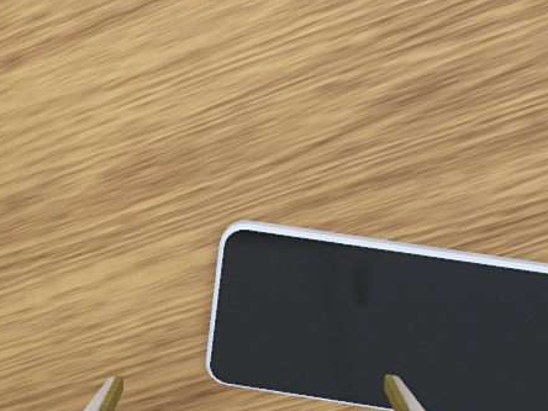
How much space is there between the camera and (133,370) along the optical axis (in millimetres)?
211

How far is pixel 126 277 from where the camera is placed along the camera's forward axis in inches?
7.88

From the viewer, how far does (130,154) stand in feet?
0.615

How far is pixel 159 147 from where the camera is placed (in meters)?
0.186

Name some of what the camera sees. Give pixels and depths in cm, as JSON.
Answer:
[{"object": "phone", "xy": [399, 323], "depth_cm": 19.2}]

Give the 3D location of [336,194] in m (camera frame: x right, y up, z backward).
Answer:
(0.025, 0.005, -0.188)

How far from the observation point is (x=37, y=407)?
218 mm

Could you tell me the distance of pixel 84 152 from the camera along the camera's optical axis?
188 mm

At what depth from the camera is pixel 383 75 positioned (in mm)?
177

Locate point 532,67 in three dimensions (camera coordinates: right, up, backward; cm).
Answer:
(9.6, 5.1, -17.5)

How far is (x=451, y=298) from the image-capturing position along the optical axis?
0.618 ft
